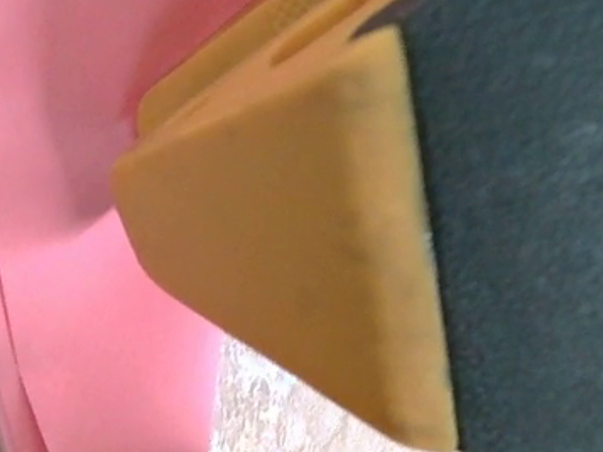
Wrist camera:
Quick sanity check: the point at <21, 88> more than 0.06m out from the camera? yes
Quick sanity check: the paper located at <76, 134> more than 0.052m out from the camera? yes
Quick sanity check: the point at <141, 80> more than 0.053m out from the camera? yes
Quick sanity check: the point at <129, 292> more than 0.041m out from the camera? yes
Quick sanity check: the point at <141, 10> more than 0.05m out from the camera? yes
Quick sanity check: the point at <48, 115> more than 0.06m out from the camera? yes
